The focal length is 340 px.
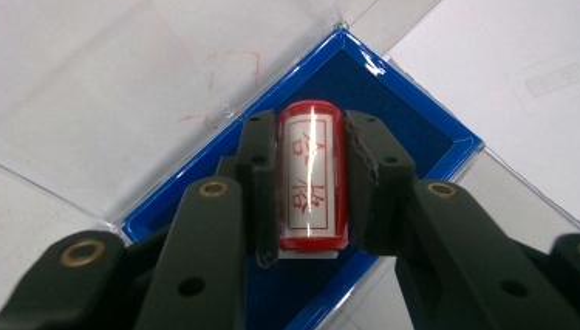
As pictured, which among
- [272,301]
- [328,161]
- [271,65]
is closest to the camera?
[328,161]

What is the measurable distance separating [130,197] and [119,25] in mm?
95

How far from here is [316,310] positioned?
125 mm

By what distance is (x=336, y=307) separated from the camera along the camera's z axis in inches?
4.98

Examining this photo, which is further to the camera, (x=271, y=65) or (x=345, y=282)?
(x=271, y=65)

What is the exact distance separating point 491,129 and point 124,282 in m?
0.165

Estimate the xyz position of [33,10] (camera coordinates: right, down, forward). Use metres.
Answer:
(-0.140, -0.084, 0.182)

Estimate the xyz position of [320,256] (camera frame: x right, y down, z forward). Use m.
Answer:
(0.010, 0.029, 0.106)

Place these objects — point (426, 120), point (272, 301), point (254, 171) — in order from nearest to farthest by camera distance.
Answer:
point (254, 171)
point (272, 301)
point (426, 120)

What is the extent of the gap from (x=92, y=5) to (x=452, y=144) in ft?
0.649

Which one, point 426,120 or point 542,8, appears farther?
point 542,8

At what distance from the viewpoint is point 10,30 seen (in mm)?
179

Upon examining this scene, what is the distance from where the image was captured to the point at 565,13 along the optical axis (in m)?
0.177

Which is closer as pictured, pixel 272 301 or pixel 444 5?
pixel 272 301

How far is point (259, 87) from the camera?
0.168 m

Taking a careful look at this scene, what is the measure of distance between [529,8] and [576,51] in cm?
3.2

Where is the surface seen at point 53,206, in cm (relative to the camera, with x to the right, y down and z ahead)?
(-10.9, 1.9, 15.2)

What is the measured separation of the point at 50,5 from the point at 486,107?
0.235 m

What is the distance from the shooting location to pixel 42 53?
0.572 feet

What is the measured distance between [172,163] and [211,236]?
10.2cm

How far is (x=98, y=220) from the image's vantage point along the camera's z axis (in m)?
0.150

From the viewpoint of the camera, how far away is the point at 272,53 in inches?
6.82

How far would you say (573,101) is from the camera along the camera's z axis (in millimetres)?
164
